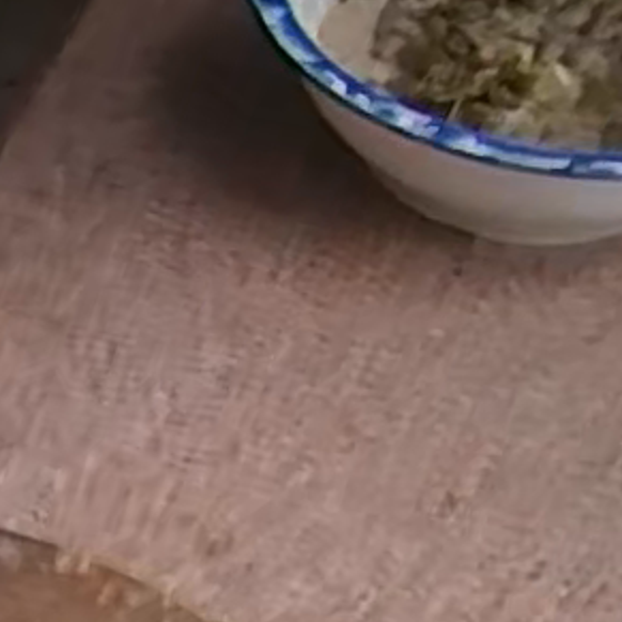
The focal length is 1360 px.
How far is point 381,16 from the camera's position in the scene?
1.922 feet

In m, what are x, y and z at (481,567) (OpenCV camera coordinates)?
(0.054, 0.082, 0.442)

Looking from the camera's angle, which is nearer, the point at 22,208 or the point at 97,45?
the point at 22,208

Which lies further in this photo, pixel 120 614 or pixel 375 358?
pixel 375 358

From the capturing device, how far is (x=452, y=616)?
0.428 meters

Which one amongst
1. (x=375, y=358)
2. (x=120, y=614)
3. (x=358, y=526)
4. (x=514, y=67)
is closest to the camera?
(x=120, y=614)

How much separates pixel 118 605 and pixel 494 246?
234 mm

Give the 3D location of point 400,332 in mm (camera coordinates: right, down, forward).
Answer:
(33, 8, 506)

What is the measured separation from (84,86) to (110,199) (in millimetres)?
75

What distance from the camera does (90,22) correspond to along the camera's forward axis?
2.021ft

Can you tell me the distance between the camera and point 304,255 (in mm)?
534

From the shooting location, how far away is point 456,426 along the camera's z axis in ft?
1.572

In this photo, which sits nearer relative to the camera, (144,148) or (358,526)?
(358,526)

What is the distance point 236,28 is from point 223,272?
0.166 meters

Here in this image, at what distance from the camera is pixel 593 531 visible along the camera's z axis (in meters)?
0.452

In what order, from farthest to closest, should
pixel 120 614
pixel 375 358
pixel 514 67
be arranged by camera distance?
1. pixel 514 67
2. pixel 375 358
3. pixel 120 614

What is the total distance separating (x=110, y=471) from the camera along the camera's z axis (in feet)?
1.502

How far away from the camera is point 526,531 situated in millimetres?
453

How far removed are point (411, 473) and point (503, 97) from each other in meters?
0.164

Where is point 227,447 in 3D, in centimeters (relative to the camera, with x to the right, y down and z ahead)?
(-2.9, 4.7, 46.7)

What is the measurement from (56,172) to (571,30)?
0.737 feet

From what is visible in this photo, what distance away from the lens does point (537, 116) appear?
54.4cm

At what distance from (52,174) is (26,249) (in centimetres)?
4.5
